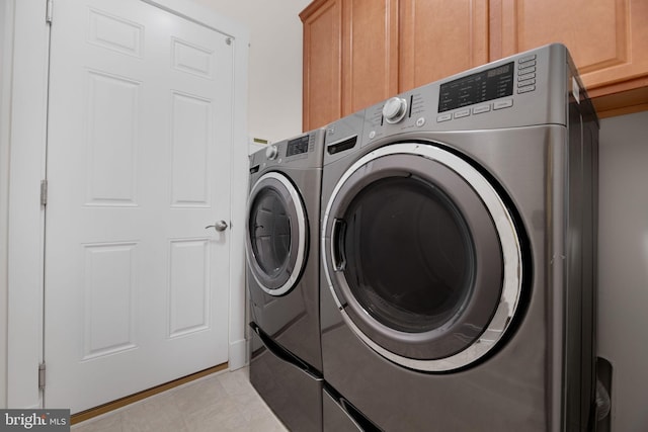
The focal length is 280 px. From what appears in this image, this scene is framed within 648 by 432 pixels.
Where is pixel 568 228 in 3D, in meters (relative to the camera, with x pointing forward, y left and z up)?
(0.58, -0.52, -0.03)

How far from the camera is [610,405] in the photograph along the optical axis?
1069 millimetres

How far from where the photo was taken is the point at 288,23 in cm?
196

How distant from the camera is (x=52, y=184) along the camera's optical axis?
1.22 m

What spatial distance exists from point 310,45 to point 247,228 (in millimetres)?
1356

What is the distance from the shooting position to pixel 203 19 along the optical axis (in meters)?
1.58

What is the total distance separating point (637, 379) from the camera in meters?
1.03

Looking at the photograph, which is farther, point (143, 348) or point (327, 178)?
point (143, 348)

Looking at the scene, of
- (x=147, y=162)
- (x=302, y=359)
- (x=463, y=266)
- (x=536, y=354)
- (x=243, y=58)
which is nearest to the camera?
(x=536, y=354)

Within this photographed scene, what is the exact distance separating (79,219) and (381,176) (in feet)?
4.55

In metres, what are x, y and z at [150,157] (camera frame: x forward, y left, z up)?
(1.44, 0.90, 0.31)

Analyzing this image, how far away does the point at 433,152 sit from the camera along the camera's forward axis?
67 cm

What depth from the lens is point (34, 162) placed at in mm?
1179

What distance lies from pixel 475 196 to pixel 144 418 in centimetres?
170

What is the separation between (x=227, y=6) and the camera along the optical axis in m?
1.70

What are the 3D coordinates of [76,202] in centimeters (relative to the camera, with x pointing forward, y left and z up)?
(127, 114, 6)

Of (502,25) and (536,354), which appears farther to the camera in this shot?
(502,25)

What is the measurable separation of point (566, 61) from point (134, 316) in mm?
1880

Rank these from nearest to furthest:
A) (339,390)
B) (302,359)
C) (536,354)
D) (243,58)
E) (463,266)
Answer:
(536,354)
(463,266)
(339,390)
(302,359)
(243,58)

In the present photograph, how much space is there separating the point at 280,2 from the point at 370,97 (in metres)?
1.09

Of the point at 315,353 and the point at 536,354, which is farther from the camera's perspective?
the point at 315,353

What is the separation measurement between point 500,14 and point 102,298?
82.6 inches

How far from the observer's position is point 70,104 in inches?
49.3
